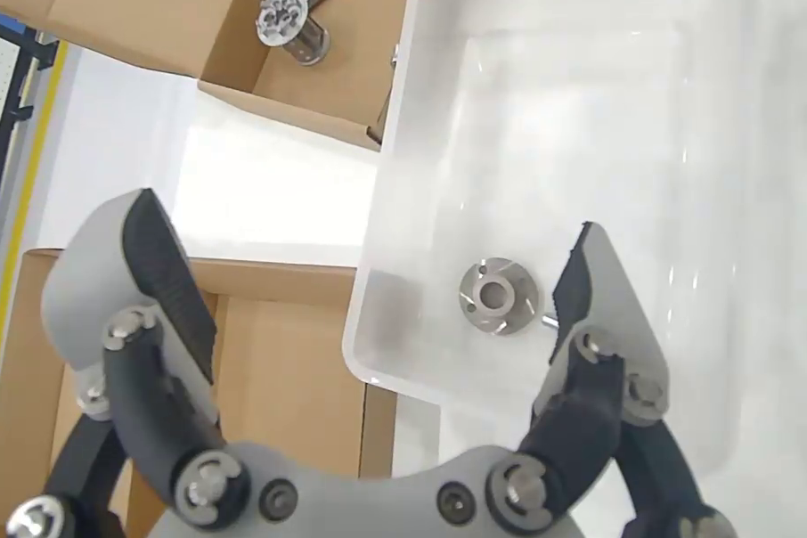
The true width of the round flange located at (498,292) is 5.5 centimeters.
